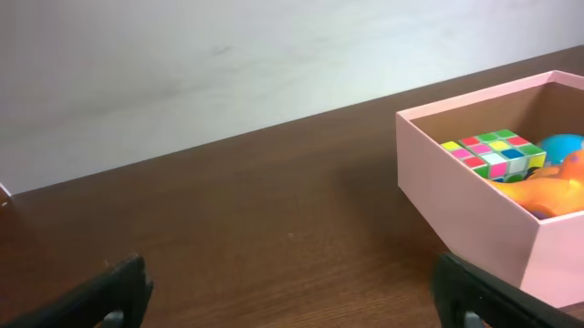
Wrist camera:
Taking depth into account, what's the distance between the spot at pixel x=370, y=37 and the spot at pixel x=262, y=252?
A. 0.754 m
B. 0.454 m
B
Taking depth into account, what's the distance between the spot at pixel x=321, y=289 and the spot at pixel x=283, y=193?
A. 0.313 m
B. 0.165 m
B
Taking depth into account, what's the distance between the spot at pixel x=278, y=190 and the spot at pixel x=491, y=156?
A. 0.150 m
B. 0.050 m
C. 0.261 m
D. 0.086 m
C
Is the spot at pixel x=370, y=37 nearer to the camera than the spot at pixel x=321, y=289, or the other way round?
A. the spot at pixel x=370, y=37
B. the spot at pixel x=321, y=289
B
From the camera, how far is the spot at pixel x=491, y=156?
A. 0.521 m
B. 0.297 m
B
